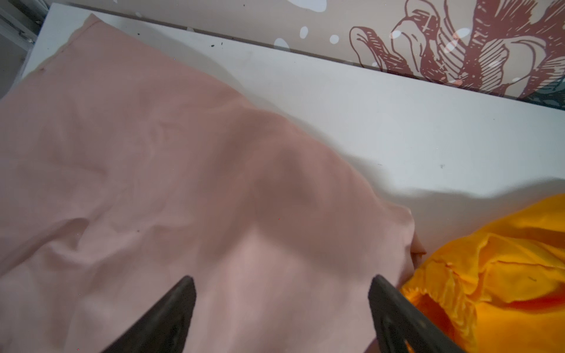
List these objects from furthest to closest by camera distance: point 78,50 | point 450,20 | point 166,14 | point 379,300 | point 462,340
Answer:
point 166,14
point 450,20
point 78,50
point 462,340
point 379,300

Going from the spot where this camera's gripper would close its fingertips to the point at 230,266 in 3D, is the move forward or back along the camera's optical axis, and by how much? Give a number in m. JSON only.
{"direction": "forward", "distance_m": 0.034}

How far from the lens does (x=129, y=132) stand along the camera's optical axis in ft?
0.473

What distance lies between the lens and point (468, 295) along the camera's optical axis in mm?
137

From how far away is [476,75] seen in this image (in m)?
0.212

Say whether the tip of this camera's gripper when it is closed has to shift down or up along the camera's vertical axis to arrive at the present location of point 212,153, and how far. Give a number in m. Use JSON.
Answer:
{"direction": "up", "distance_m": 0.063}

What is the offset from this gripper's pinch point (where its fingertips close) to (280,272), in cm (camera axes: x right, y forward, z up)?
(0.0, 2.9, -0.7)

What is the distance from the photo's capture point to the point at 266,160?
0.471ft

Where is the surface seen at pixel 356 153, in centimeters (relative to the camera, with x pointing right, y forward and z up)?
(7.0, 18.7, 1.6)

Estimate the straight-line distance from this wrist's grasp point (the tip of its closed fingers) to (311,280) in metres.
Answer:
0.038

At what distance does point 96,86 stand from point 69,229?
0.306 feet

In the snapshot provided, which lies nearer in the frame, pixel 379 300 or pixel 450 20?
pixel 379 300

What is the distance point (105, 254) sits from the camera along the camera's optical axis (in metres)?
0.126

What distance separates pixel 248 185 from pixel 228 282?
5.9 centimetres

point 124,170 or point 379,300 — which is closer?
point 379,300

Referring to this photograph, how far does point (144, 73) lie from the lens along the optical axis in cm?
15.1

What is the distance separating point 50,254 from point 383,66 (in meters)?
0.313

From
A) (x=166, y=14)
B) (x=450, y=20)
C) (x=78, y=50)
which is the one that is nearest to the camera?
(x=78, y=50)

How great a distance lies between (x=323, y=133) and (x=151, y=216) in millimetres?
151

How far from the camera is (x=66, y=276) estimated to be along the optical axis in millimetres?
121

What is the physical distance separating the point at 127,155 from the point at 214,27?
14.6 cm

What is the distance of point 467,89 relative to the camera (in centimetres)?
23.0

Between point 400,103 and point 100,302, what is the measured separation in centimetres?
27.8

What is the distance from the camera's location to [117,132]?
0.143 m

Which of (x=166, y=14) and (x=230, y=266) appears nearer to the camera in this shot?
(x=230, y=266)

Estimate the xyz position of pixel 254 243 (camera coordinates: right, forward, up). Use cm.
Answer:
(-1.8, 13.1, -4.4)

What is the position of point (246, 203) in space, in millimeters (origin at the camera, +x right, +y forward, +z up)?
(-24, 138, -20)
